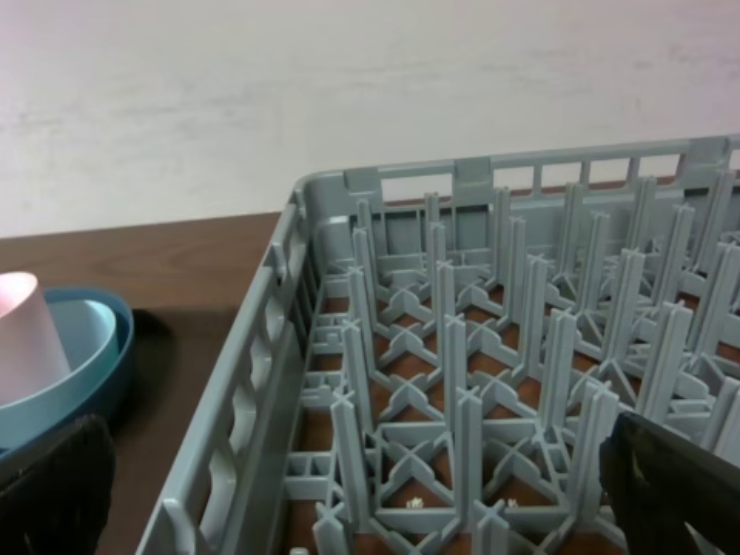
<question>Estimate the distance from the camera to the dishwasher rack at [322, 201].</question>
<answer>44.0 cm.</answer>
<question>Do you think point [548, 378] or point [361, 458] is closer to the camera?</question>
<answer>Point [361, 458].</answer>
<question>Along the viewing direction, how far away is point [417, 335]?</question>
<answer>37.6 cm.</answer>
<question>Compute the depth of point [94, 389] in camera coordinates.</question>
<answer>29.9 cm.</answer>
<question>nearer the camera? point [375, 441] or point [230, 418]</question>
<answer>Point [230, 418].</answer>
<question>How far off is point [736, 438] from whoever took this picture?</question>
<answer>23.9 cm.</answer>
<question>what's the real distance point [417, 335] to point [361, 458]</question>
<answer>15.3 cm.</answer>
